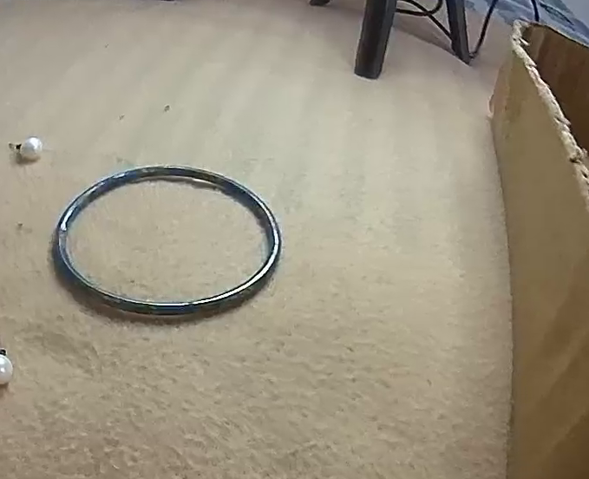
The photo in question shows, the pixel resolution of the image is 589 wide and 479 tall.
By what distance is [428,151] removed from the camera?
0.807 ft

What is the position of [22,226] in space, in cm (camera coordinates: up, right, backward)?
(0.8, -8.8, -16.2)

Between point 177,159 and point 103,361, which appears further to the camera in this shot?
point 177,159

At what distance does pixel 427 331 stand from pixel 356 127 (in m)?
0.118

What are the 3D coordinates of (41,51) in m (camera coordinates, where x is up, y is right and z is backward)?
(0.117, -0.133, -0.271)

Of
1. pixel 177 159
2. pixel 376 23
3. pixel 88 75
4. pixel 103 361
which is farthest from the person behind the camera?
pixel 376 23

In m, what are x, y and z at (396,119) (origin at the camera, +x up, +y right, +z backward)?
(0.062, 0.053, -0.264)

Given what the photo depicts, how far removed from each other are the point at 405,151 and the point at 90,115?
0.452 ft

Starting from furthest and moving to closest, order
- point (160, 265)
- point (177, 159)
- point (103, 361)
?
point (177, 159) → point (160, 265) → point (103, 361)

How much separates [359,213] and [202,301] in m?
0.074

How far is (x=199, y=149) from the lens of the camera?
209 mm

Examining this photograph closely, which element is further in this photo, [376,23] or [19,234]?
[376,23]

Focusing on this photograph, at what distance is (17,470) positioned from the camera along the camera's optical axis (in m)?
0.103

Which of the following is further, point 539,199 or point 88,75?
point 88,75

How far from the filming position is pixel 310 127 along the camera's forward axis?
23.8 centimetres

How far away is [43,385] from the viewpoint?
121 millimetres

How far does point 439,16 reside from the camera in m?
0.447

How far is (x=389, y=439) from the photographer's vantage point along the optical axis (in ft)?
0.429

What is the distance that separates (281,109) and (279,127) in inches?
0.69

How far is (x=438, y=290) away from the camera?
0.576 feet

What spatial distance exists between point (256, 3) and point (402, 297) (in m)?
0.288

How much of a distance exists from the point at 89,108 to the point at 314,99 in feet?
0.346

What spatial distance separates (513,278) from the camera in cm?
18.4
